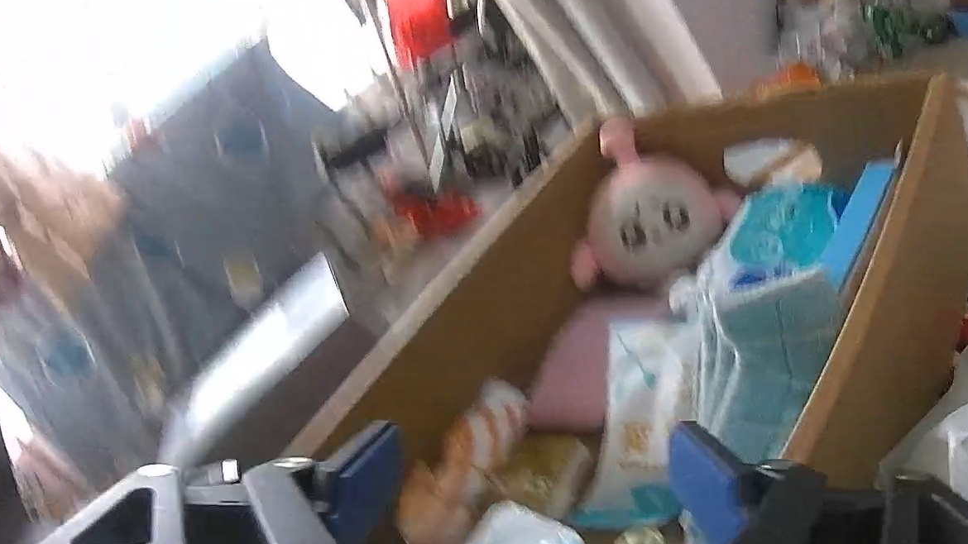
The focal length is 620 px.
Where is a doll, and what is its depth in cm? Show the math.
Pixel: (644, 227)
Edges: (586, 287), (675, 160)
Size in pixels = √((675 - 586)² + (287 - 160)²) = 155 px
Actual size ≈ 12.5 cm
Depth = focal length × actual size / size in pixels = 620 × 12.5 / 155 = 50.0 cm
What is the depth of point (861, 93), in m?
0.336
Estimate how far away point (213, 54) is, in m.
2.231
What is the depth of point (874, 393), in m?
0.231
